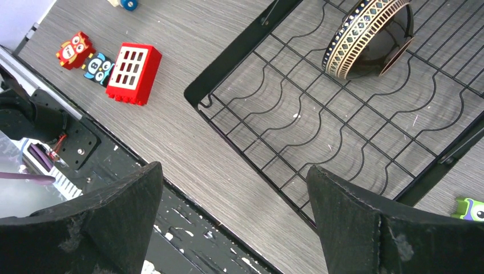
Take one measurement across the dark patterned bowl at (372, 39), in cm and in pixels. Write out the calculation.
True size ≈ 8.6 cm
Opposite edges: (331, 39), (412, 39)
Size in pixels = 412 − 331 = 81 px
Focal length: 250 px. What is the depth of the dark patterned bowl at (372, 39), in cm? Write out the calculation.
Depth = focal length × true size ÷ size in pixels = 250 × 8.6 ÷ 81 = 26.5 cm
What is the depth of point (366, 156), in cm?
32.0
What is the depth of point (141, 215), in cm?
11.6
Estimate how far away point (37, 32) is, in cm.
53.7
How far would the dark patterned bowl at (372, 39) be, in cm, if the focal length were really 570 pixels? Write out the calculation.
Depth = focal length × true size ÷ size in pixels = 570 × 8.6 ÷ 81 = 60.5 cm
